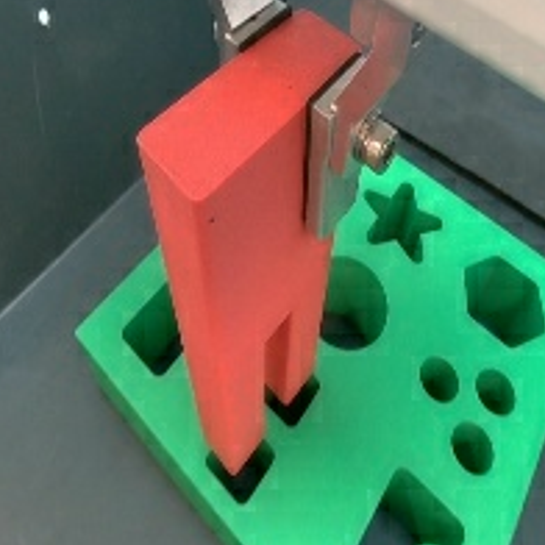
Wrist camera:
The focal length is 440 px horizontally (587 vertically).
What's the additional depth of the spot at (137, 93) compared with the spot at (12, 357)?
Estimated 6.0 cm.
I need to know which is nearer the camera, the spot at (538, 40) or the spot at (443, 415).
The spot at (538, 40), it seems.
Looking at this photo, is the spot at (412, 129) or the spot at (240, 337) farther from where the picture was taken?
The spot at (412, 129) lies farther out.
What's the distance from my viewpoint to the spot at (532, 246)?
35.8 cm, roughly.
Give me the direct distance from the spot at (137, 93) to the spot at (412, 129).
Roughly 24.9 cm in a straight line.
